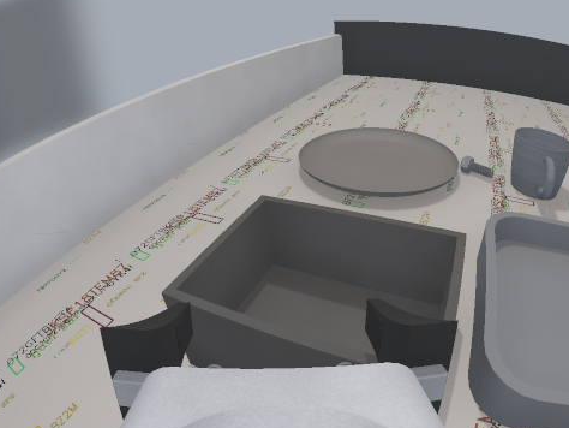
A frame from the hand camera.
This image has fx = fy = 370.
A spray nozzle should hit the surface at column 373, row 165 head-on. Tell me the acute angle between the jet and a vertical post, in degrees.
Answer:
Approx. 0 degrees.
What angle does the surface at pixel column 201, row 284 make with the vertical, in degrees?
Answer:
Approx. 0 degrees.
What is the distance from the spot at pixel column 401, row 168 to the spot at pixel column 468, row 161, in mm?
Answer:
Approx. 85 millimetres.
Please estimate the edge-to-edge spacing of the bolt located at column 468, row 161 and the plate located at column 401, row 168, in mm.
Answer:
Approx. 6 millimetres.
